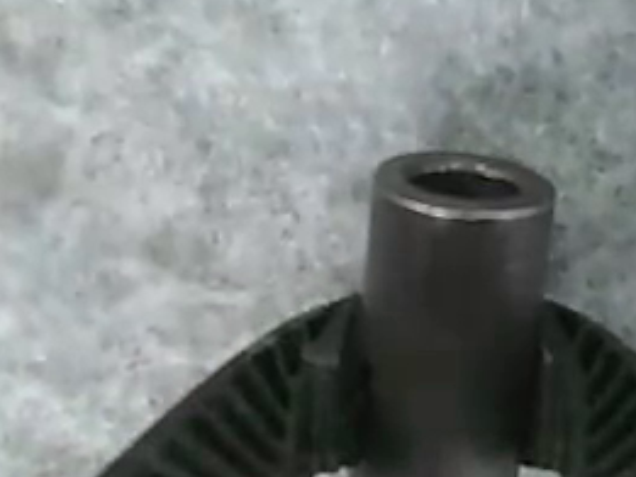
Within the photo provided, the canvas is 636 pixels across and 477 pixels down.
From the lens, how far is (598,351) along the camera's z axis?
114 millimetres

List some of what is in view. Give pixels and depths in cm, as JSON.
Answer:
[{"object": "sleeve", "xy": [459, 266], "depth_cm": 10.6}]

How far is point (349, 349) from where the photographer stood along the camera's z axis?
11.7 cm

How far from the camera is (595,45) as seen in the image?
0.119m

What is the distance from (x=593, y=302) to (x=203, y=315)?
4.6 cm

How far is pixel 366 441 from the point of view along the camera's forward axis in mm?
117

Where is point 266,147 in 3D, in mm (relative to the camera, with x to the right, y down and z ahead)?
(-6, -10, 128)

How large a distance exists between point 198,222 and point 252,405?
2.9cm

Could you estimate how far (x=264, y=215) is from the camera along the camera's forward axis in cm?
13.1

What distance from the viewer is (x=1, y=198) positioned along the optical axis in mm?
134

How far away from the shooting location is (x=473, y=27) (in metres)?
0.121

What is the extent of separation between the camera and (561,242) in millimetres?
126

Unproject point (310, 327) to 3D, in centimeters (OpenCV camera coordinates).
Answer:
(-0.1, 0.9, 12.0)

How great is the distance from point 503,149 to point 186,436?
47 mm
